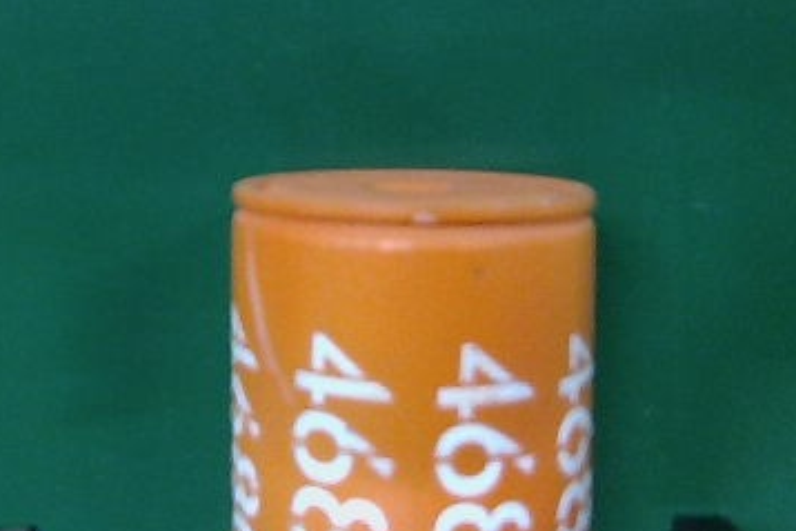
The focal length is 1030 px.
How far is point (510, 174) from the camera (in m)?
0.149
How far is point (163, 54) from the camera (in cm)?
15.3
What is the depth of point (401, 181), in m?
0.139
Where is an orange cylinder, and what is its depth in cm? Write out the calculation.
Position in the image: (414, 312)
Endpoints: (234, 438), (592, 438)
Size in the image = 592 - 234 = 358 px
Physical size ≈ 4.5 cm
Depth = focal length · physical size / size in the image = 1030 · 4.5 / 358 = 12.9 cm
